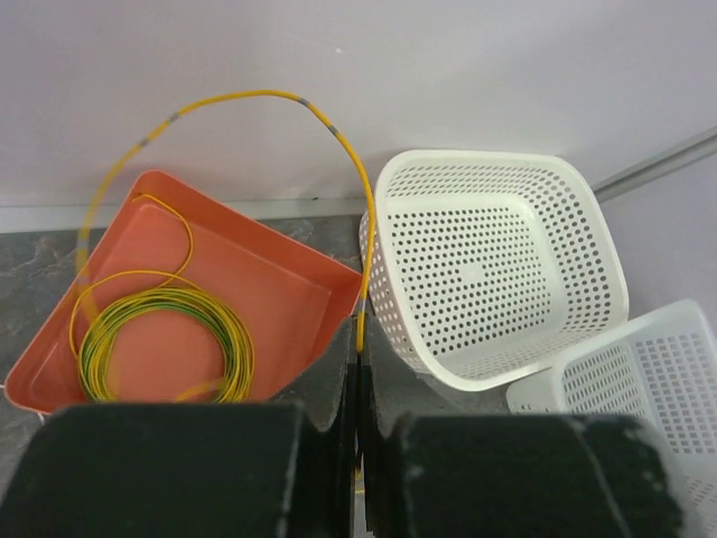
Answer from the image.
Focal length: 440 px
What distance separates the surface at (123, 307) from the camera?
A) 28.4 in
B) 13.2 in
B
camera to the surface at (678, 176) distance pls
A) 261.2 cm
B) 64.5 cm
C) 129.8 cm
B
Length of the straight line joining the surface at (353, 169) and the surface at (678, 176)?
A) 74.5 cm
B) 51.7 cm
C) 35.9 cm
B
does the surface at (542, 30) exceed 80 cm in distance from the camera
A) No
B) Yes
A
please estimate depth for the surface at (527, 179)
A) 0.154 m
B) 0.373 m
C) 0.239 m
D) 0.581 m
D
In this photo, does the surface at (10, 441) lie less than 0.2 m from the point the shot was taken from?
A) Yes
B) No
B
